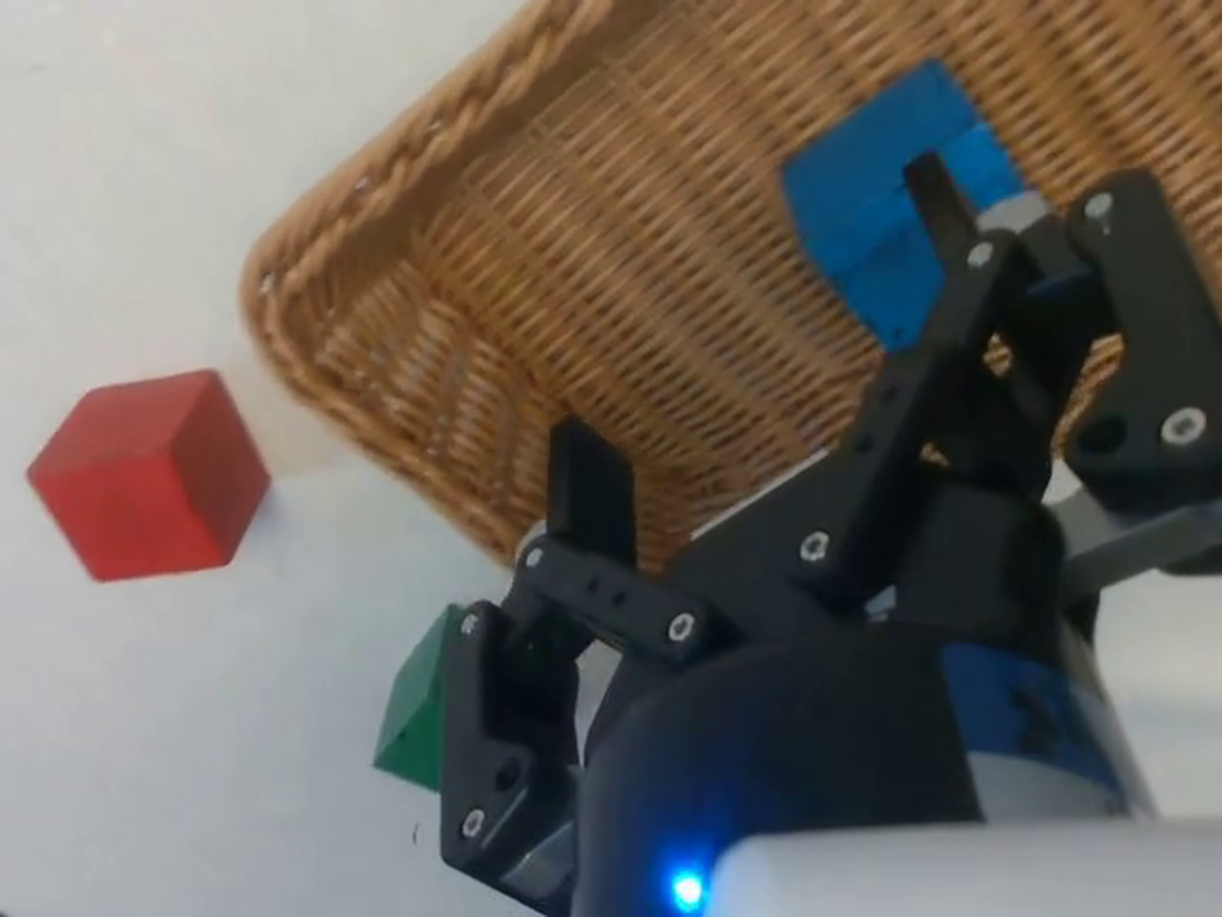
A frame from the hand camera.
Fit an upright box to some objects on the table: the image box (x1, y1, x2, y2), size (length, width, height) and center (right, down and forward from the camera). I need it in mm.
red cube: [27, 371, 269, 581]; [49, 47, 51]; [-152, 4, 396] mm

